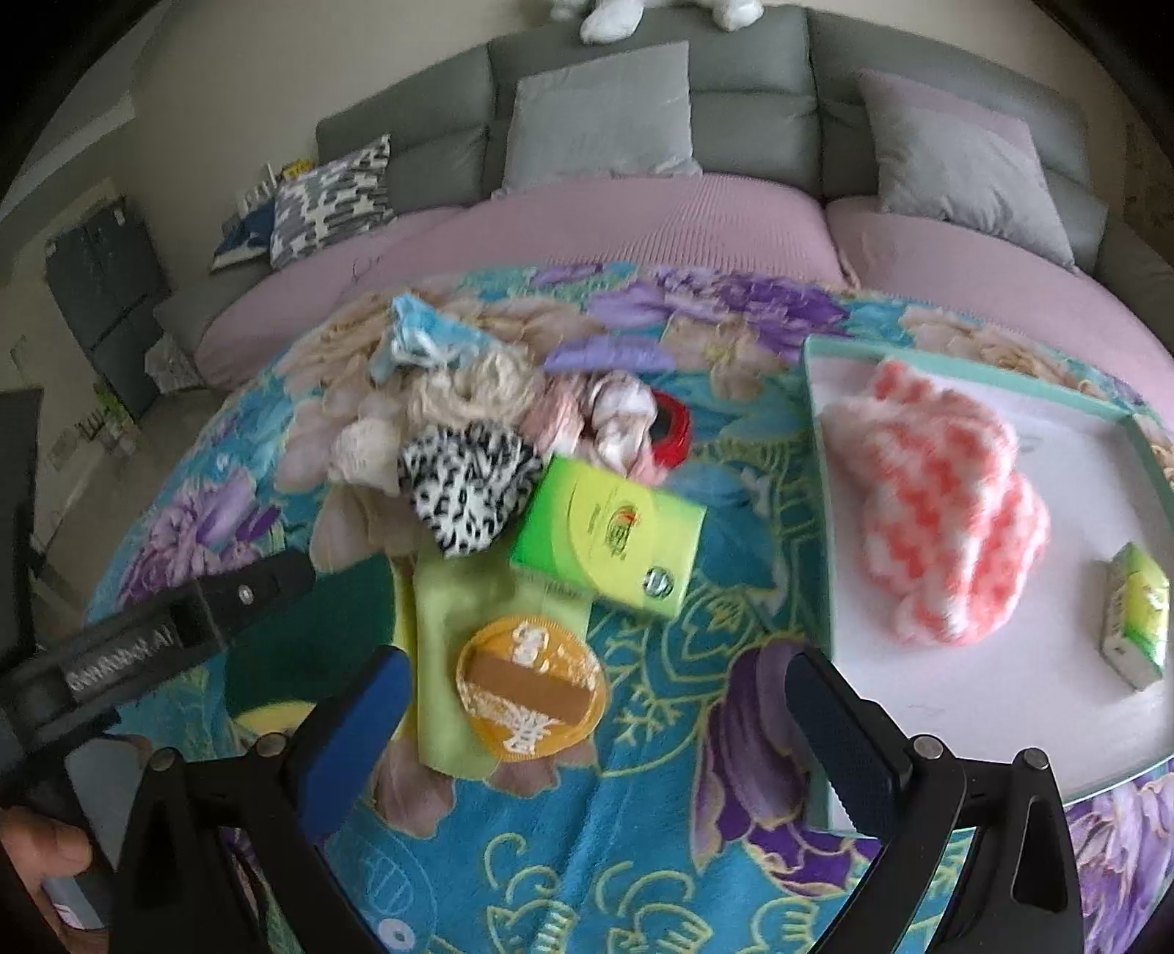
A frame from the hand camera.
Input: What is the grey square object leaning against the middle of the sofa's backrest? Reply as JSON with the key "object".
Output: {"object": "cushion"}
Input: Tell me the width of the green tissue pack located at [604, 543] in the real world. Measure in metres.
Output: About 0.063 m
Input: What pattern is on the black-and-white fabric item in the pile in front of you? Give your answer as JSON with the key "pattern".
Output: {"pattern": "leopard-style spots"}
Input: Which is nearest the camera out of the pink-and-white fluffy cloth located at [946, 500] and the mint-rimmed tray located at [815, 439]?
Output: The pink-and-white fluffy cloth
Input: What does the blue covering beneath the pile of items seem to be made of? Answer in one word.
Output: Fabric
